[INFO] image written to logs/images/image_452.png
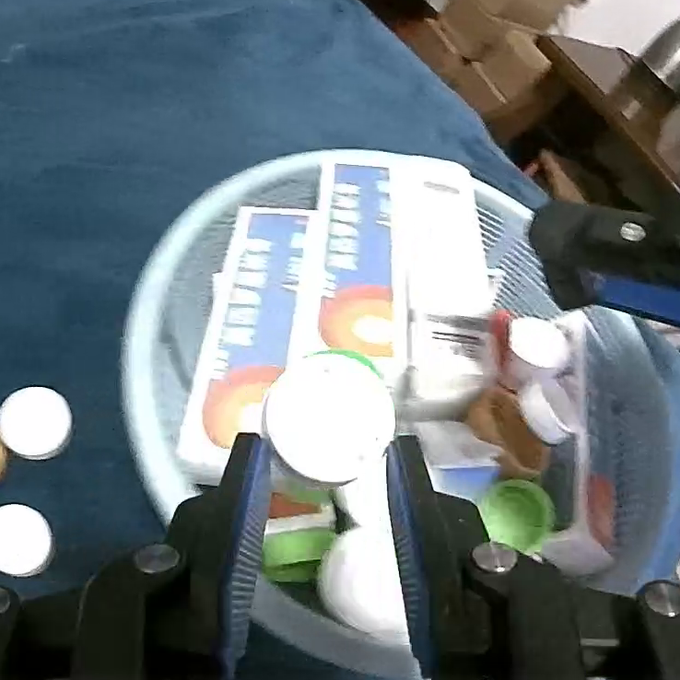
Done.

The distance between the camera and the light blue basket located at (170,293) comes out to 0.214 m.
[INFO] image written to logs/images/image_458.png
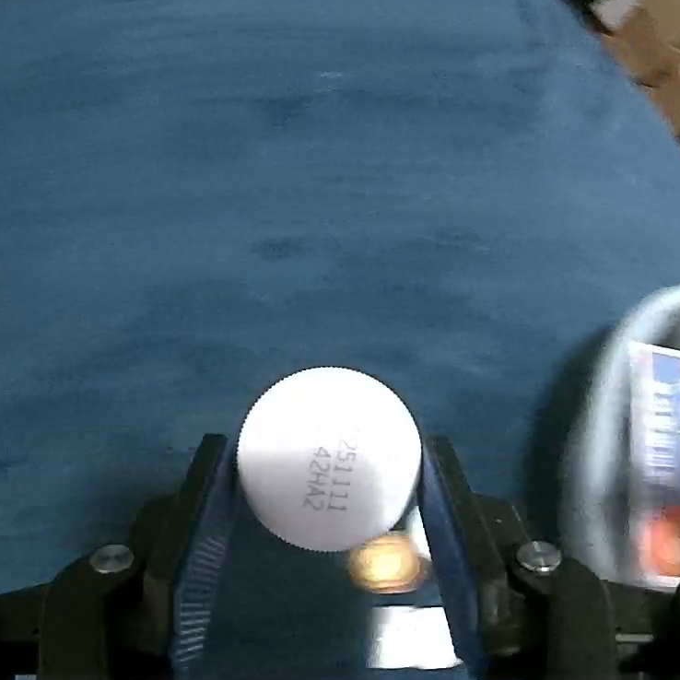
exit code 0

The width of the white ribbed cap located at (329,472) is 0.035 m.
